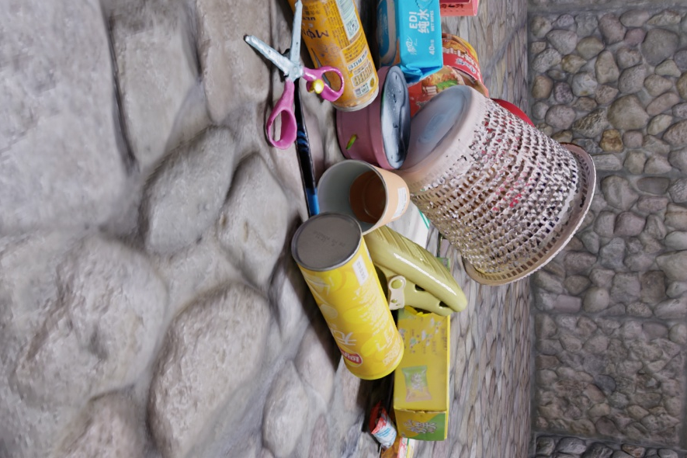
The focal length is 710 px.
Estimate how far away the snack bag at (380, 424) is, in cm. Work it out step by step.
Edge pixels: (371, 409), (391, 447)
True size across the line of sight ≈ 5.7 cm
Size in pixels = √((391 - 371)² + (447 - 409)²) = 43 px
Distance = focal length · true size / size in pixels = 710 · 5.7 / 43 = 94.1 cm
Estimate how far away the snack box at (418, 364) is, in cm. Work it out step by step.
Edge pixels: (421, 310), (421, 440)
True size across the line of sight ≈ 17.7 cm
Size in pixels = 440 - 310 = 130 px
Distance = focal length · true size / size in pixels = 710 · 17.7 / 130 = 96.7 cm
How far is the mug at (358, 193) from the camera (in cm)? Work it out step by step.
Edge pixels: (322, 174), (403, 215)
True size across the line of sight ≈ 9.8 cm
Size in pixels = √((403 - 322)² + (215 - 174)²) = 91 px
Distance = focal length · true size / size in pixels = 710 · 9.8 / 91 = 76.5 cm
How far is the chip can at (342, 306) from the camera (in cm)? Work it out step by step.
Edge pixels: (316, 215), (377, 379)
True size across the line of sight ≈ 18.2 cm
Size in pixels = √((377 - 316)² + (379 - 215)²) = 175 px
Distance = focal length · true size / size in pixels = 710 · 18.2 / 175 = 73.8 cm
